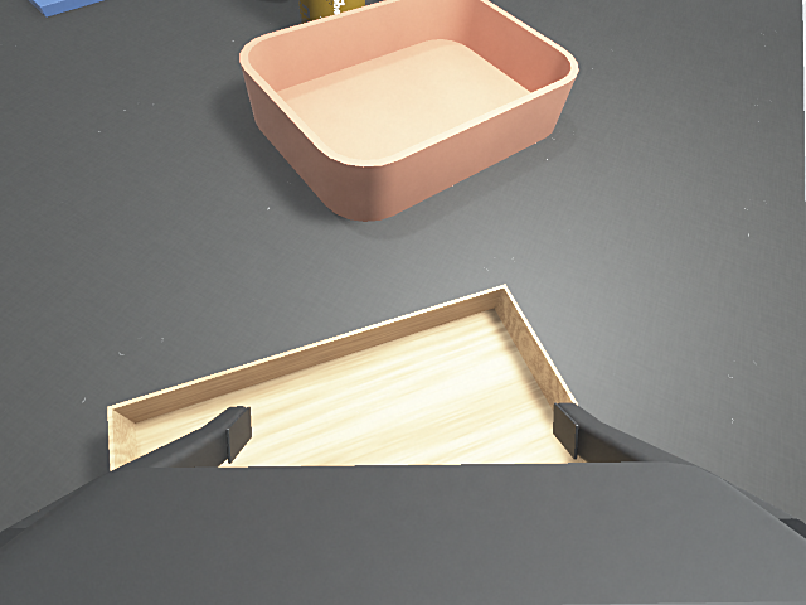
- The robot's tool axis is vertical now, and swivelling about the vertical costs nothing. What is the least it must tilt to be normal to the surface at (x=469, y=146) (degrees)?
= 90
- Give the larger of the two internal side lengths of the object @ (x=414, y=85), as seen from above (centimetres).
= 23.4
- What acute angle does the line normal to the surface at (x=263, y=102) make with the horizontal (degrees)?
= 0
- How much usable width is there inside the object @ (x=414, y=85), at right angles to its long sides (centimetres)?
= 16.9
